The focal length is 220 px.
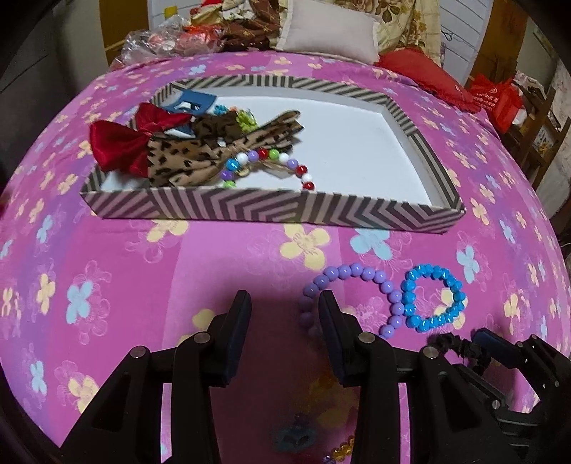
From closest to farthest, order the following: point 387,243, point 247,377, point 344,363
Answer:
point 344,363 < point 247,377 < point 387,243

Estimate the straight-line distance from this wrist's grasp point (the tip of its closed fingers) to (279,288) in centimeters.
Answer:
0.9

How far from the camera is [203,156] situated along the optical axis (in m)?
0.157

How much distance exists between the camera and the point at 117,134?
11.6 cm

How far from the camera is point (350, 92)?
25.7 centimetres

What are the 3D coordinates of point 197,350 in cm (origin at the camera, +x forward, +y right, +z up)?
(6.8, -3.2, -4.0)

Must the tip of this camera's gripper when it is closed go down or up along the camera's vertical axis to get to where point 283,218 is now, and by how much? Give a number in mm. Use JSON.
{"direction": "up", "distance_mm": 50}

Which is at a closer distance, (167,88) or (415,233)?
(415,233)

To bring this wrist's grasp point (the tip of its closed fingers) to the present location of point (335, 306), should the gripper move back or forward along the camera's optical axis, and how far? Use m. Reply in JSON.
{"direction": "back", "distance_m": 0.030}

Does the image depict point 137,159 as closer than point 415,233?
Yes

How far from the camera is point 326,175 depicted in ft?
0.634

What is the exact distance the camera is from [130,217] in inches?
5.91

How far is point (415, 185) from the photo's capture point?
0.203 meters

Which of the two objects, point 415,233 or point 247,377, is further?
point 415,233

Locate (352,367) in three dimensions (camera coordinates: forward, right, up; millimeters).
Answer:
(67, 24, -45)

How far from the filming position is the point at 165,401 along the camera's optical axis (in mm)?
93

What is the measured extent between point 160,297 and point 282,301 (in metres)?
0.082

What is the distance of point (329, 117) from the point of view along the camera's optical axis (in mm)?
251

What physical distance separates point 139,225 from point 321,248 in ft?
0.484

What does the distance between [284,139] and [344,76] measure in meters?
0.317

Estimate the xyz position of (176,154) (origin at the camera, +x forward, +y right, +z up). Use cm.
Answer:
(13.6, -7.9, 6.1)

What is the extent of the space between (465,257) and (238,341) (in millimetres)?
215

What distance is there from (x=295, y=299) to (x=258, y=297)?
0.077 ft

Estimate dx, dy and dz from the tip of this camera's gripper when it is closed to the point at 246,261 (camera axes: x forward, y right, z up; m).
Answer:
(0.016, -0.027, 0.020)

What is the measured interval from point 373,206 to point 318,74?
0.346 metres

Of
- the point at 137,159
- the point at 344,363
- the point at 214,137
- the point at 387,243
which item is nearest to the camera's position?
the point at 344,363

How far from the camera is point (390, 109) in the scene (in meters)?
0.254
